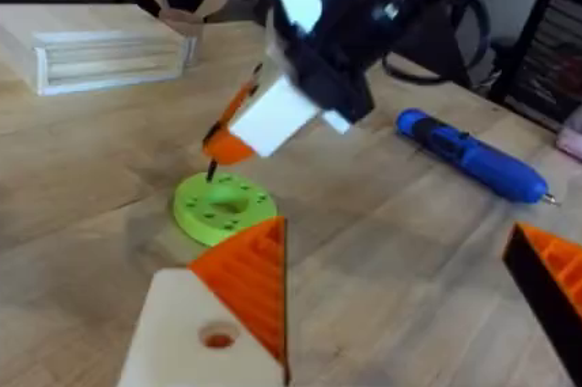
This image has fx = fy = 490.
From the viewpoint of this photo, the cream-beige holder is 64.6 cm away.
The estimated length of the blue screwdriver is 23.3 cm.
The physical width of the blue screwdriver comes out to 4.6 cm.
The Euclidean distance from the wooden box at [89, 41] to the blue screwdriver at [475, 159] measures 48.4 cm.
